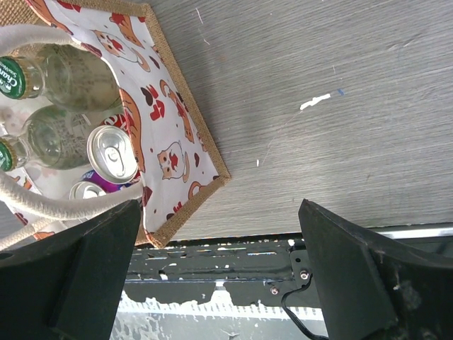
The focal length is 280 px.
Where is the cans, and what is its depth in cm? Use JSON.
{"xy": [113, 153], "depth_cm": 24.1}
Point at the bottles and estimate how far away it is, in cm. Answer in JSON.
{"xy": [53, 134], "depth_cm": 24.1}
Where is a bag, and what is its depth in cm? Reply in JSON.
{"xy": [187, 120], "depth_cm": 29.8}
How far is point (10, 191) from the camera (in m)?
0.109
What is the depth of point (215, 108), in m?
0.320
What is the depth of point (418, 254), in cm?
7.5
